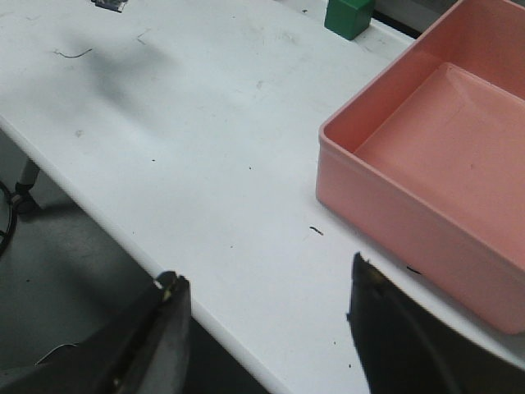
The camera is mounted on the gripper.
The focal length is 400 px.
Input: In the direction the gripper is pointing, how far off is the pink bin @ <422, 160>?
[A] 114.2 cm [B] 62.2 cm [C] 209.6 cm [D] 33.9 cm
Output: D
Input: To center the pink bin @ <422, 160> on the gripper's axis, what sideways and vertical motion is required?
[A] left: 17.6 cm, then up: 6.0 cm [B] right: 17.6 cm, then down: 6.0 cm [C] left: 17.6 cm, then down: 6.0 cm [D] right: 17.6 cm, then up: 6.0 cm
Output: B
